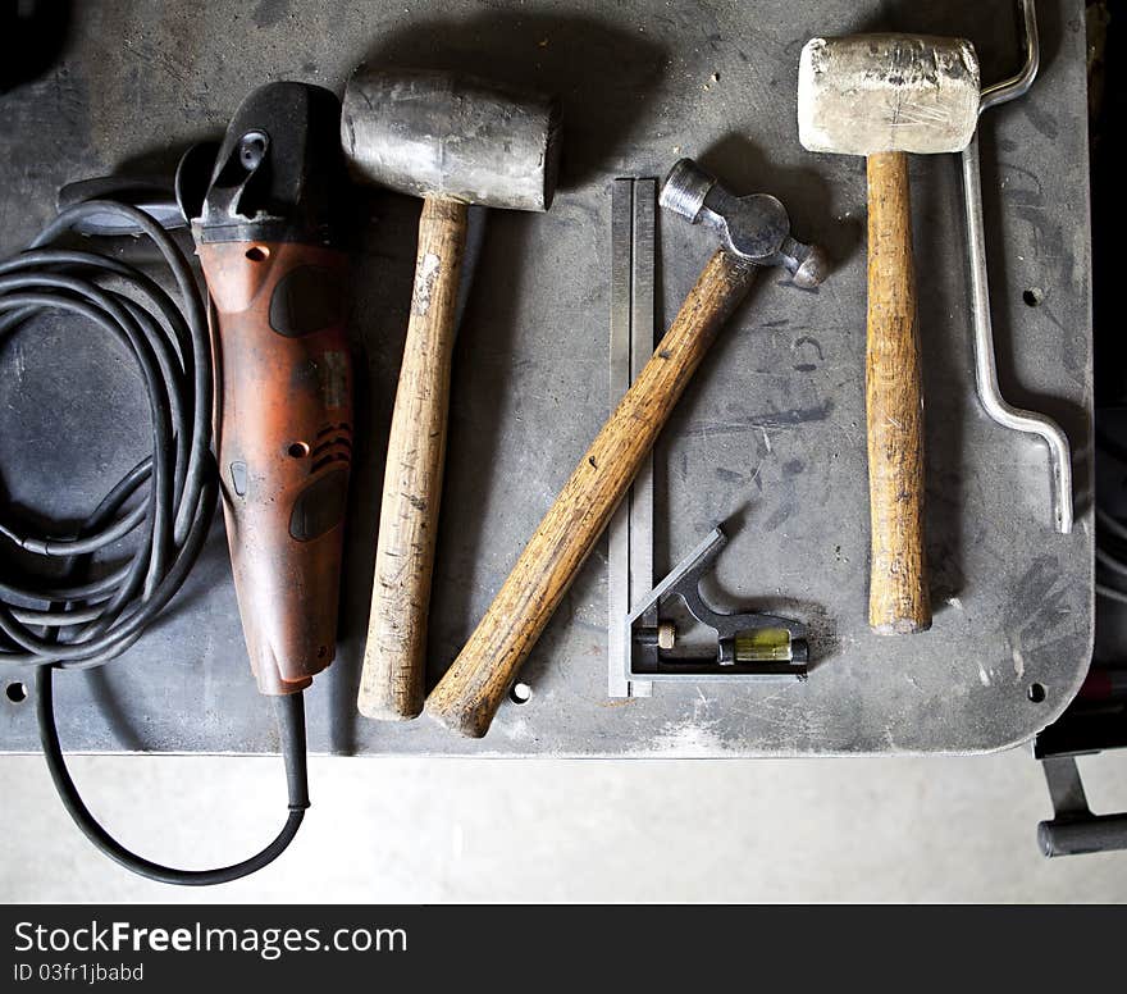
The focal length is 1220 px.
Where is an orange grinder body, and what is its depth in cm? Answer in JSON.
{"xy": [281, 375], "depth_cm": 67.0}
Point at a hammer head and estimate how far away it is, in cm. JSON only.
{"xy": [451, 138], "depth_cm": 67.5}
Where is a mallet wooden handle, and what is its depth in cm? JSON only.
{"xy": [414, 478], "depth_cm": 68.9}
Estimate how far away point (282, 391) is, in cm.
67.0
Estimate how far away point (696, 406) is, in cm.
72.7
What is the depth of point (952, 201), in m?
0.734
